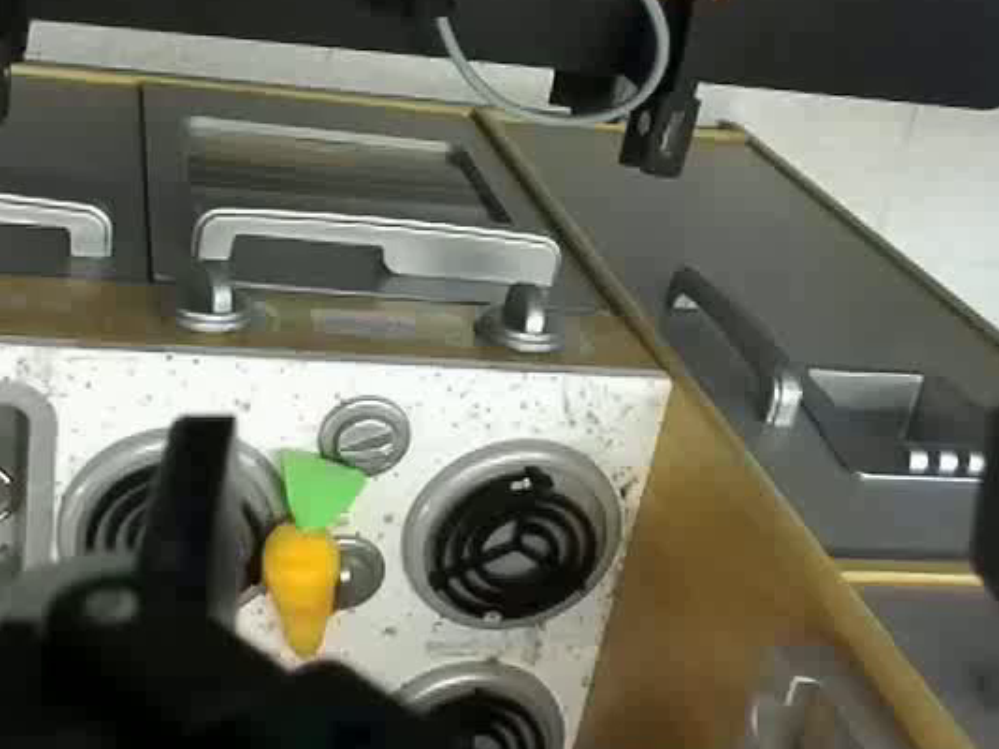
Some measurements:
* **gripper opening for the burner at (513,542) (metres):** 0.098
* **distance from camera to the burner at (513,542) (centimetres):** 79.0
